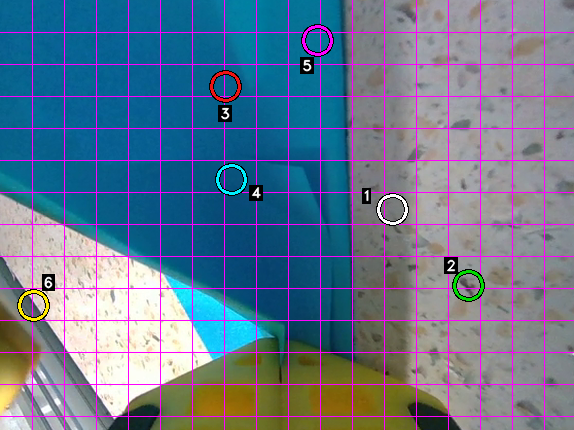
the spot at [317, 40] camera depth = 69 mm
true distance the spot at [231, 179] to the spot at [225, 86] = 18 mm
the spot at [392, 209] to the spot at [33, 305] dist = 232 mm
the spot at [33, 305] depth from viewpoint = 226 mm
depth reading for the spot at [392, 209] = 70 mm
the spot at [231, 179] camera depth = 82 mm
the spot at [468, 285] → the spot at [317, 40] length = 48 mm
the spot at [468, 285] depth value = 64 mm
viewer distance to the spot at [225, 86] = 77 mm
